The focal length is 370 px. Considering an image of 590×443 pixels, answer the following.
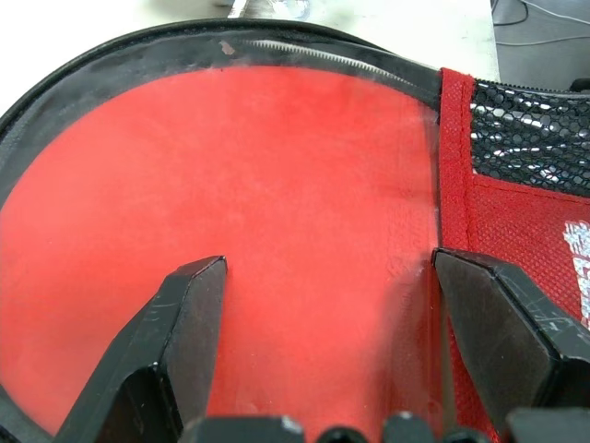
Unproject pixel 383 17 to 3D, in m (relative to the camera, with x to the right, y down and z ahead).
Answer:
(0.048, -0.114, 0.197)

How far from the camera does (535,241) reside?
10.7 cm

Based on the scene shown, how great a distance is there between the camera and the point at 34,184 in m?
0.12

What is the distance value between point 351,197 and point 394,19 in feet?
0.44

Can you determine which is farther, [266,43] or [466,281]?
[266,43]

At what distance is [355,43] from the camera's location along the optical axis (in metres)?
0.15

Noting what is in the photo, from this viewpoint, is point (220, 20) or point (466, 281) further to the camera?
point (220, 20)

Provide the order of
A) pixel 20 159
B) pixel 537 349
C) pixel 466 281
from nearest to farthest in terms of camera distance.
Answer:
pixel 537 349 < pixel 466 281 < pixel 20 159

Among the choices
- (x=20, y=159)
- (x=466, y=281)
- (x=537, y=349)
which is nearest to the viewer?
(x=537, y=349)

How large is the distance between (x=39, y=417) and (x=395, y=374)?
90 mm

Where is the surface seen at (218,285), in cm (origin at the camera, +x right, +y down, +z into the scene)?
(-2.1, 1.6, 9.7)

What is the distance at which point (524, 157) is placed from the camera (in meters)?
0.12

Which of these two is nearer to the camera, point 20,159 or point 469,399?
point 469,399

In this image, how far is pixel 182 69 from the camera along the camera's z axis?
0.499 feet

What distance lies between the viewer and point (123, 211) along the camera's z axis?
119mm

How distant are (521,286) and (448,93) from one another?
8.3 cm

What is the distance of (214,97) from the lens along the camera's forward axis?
14.4cm

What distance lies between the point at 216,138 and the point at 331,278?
0.07 metres

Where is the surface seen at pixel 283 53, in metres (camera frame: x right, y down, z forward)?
(-0.006, -0.073, 0.155)

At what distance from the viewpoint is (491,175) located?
0.12 meters

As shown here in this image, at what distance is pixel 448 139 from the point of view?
0.408 ft

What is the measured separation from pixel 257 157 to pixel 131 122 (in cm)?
5.2
